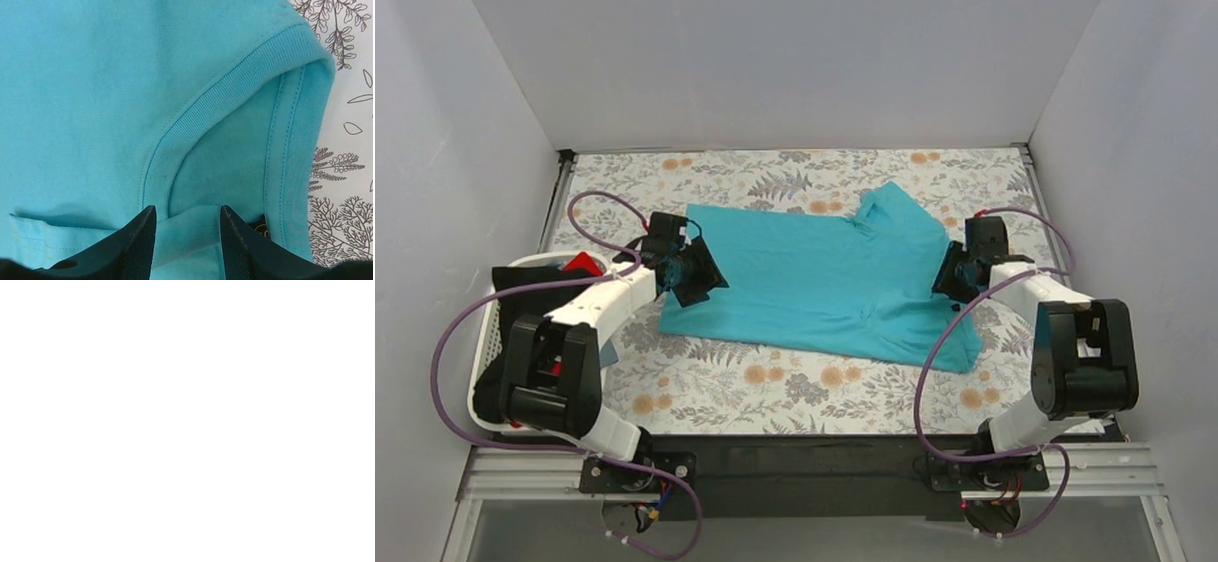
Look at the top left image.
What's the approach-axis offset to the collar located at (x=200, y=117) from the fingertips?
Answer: 0.035 m
